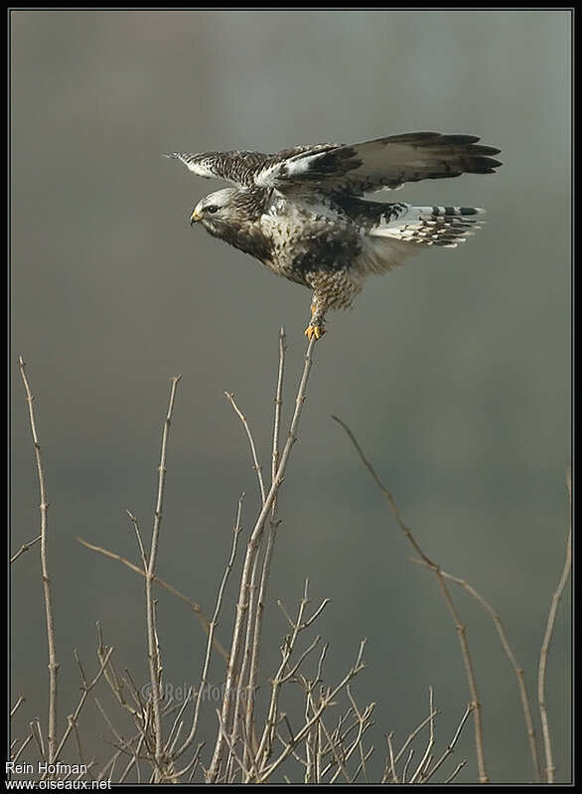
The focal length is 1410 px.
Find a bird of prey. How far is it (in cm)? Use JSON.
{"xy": [333, 207], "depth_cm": 280.3}
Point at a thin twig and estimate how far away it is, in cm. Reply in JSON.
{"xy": [251, 563], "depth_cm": 214.4}
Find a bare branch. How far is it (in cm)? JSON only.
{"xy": [45, 570], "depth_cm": 211.8}
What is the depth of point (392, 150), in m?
2.532
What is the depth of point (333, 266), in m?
2.803
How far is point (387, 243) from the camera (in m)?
2.825
